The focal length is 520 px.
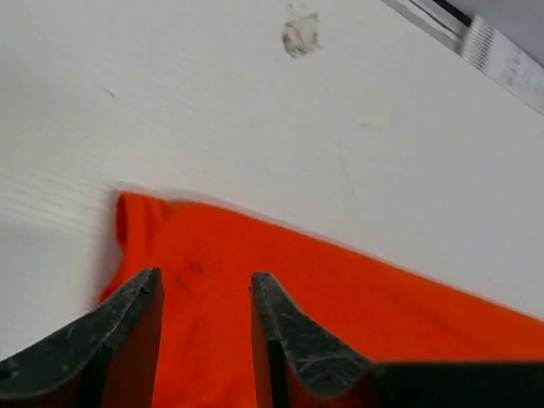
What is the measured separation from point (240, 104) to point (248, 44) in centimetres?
3.4

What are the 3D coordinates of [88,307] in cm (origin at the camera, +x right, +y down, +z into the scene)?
(-8.8, 5.0, 24.1)

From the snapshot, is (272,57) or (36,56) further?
(272,57)

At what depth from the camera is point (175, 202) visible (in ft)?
0.860

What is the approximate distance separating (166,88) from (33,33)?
67 mm

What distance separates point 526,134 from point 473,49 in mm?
82

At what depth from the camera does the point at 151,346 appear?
0.121 metres

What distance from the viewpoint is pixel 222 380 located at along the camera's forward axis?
10.86 inches

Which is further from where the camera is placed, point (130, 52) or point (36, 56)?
point (130, 52)

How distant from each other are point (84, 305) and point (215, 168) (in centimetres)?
9.8

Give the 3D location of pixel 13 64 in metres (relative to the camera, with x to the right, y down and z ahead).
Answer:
(-0.115, -0.062, 0.224)

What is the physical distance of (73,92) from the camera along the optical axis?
0.239 metres

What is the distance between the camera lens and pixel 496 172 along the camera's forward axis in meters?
0.418

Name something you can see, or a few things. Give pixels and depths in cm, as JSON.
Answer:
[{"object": "orange t-shirt", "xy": [408, 312], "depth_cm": 35.1}, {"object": "white desk", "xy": [8, 100], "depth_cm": 22.2}]

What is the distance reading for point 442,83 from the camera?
0.382 metres

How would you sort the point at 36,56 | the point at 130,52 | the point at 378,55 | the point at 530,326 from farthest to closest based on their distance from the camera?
1. the point at 530,326
2. the point at 378,55
3. the point at 130,52
4. the point at 36,56

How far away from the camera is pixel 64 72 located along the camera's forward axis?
0.775 ft

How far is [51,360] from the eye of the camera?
0.079 metres
